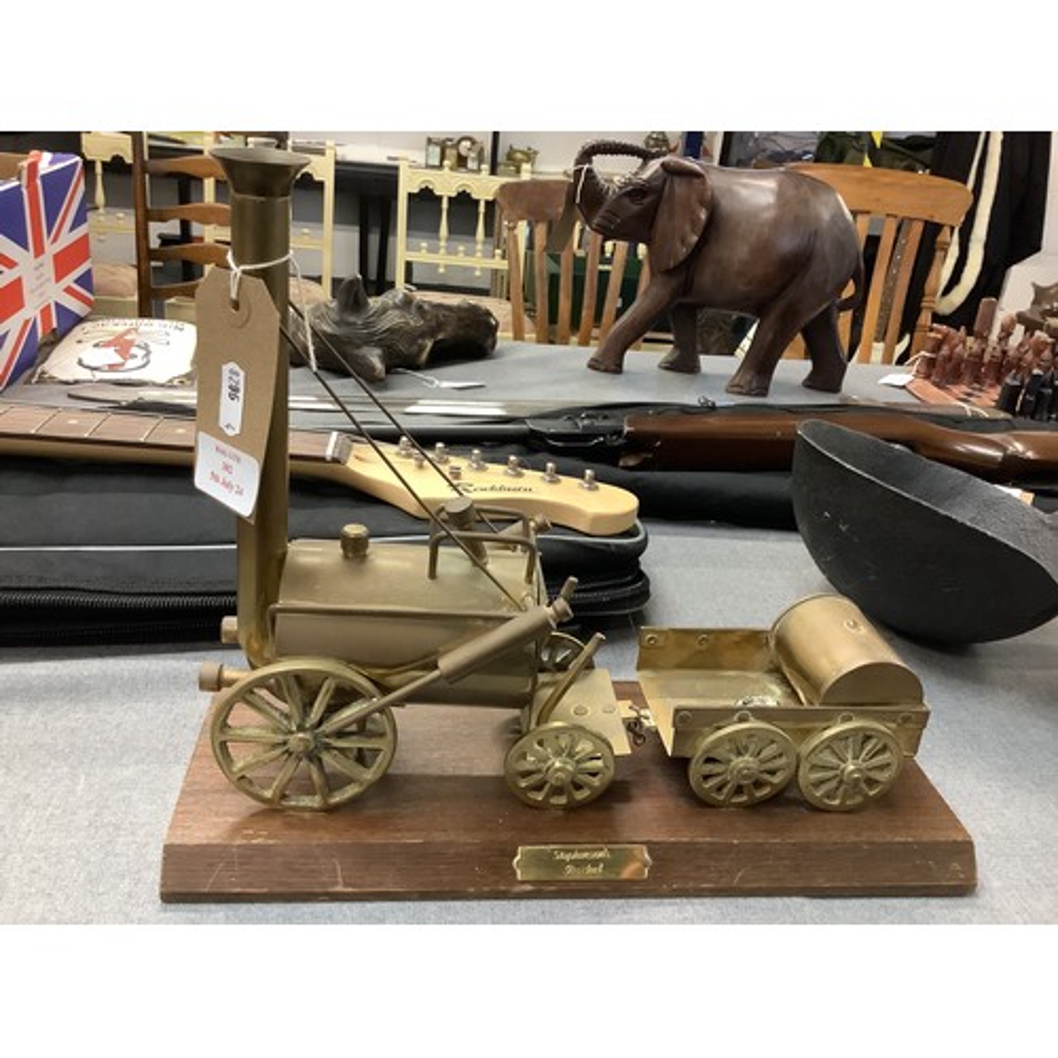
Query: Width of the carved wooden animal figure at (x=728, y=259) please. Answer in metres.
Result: About 0.260 m.
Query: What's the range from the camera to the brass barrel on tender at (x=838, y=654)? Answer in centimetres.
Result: About 88.8 cm.
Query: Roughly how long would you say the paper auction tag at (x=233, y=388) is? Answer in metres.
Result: About 0.114 m.
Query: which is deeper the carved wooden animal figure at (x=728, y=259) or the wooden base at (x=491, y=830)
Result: The carved wooden animal figure.
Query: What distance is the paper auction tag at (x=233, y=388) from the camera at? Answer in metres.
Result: About 0.792 m.
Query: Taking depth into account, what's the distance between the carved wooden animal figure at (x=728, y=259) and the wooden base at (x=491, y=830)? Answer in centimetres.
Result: About 71.5 cm.
